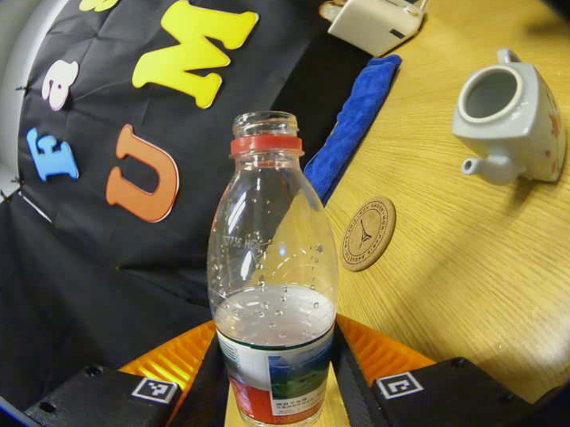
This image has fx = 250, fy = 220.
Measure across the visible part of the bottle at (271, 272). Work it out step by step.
Physical size ≈ 5.4 cm
Opposite edges: (208, 272), (337, 272)
Apparent size = 337 - 208 = 129 px
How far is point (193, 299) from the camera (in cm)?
74.9
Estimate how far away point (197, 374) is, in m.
0.07
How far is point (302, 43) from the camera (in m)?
0.48
